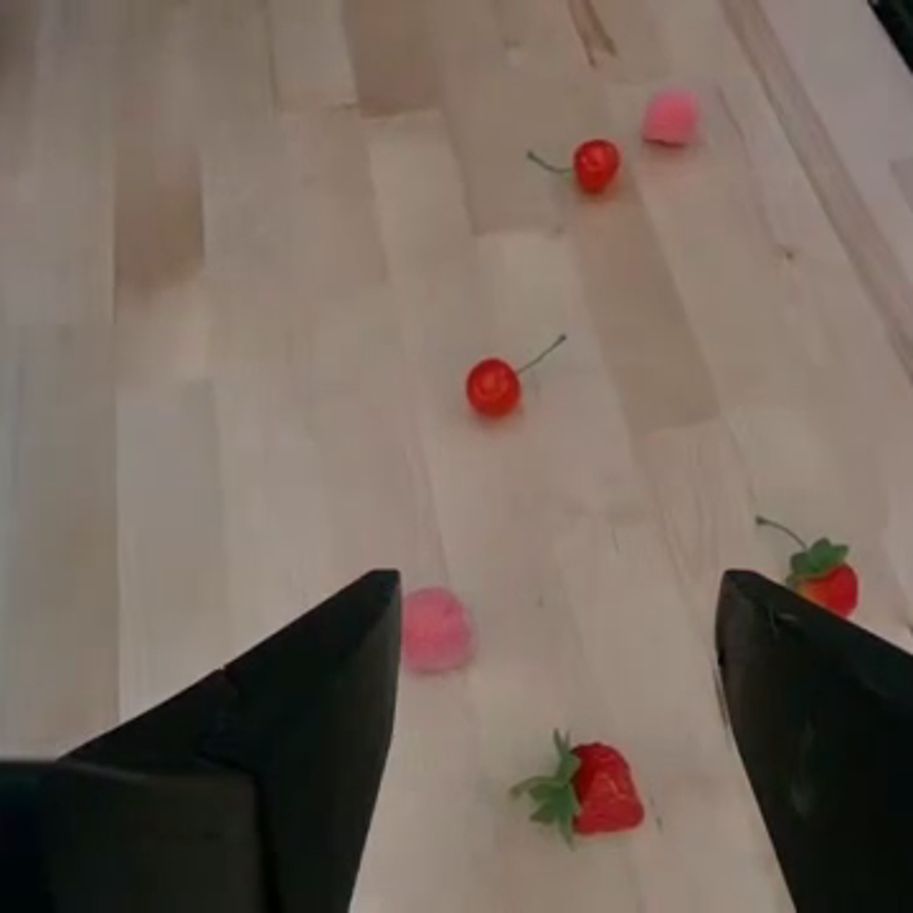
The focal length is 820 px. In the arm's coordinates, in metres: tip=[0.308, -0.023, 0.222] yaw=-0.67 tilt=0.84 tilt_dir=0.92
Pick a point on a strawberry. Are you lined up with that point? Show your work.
Strawberry: at (589, 787)
Where the gripper would land if lowered straight down: (529, 802)
Offset right in the picture ≈ 0.022 m
Offset up in the picture ≈ 0.002 m
Picture right, in the arm's axes = (cos(yaw), sin(yaw)) = (cos(-0.67), sin(-0.67)) = (0.784, -0.621)
Picture up, in the arm's axes = (-sin(yaw), cos(yaw)) = (0.621, 0.784)
Move = offset right × picture right + offset up × picture up = 0.022 × (0.784, -0.621) + 0.002 × (0.621, 0.784) = (0.018, -0.012) m
Target = tip + move = (0.308, -0.023) + (0.018, -0.012) = (0.326, -0.035) m
Distance to move = √(0.018² + (-0.012)²) = 0.022 m
Lined up (within 0.02 m)? 0.022 ≥ 0.02, so no
